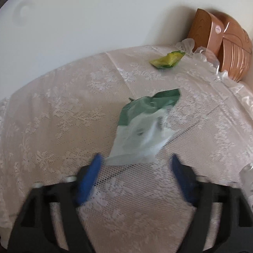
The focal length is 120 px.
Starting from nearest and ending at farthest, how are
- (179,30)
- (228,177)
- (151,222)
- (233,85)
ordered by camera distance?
(151,222), (228,177), (233,85), (179,30)

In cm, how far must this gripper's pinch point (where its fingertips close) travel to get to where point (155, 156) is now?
3.0

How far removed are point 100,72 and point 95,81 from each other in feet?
0.104

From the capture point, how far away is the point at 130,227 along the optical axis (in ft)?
0.330

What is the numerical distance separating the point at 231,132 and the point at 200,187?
193 millimetres

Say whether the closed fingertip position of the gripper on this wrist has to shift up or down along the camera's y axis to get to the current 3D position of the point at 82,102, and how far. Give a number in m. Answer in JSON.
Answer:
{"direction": "up", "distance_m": 0.074}

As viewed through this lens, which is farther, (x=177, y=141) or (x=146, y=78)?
(x=146, y=78)

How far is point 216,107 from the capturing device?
0.196 m

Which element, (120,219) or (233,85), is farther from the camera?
(233,85)

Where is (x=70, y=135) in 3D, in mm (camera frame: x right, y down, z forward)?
(-78, 12, 154)

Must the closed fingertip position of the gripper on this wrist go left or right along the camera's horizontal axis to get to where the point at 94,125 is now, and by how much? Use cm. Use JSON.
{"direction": "left", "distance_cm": 5.4}

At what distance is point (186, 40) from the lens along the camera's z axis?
0.317m

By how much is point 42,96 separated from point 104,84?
0.131m

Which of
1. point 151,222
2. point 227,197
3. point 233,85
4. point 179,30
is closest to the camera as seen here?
point 227,197

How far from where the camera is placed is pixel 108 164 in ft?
0.450

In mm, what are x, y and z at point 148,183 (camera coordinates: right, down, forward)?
(26, 67, 128)

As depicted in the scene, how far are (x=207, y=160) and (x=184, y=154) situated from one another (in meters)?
0.043

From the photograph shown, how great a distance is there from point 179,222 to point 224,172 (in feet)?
0.348

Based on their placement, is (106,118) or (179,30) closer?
(106,118)

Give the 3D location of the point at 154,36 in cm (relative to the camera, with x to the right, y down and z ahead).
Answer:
(8.5, -29.9, 30.5)

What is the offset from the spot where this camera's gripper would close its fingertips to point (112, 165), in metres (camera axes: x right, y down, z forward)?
(-0.027, 0.011, 0.007)

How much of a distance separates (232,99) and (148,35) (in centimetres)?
31.3

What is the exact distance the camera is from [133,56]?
0.897 ft

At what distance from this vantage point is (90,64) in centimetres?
24.7

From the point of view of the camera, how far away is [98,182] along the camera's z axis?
0.126m

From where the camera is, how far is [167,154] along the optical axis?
147 mm

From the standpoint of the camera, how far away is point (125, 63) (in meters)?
0.250
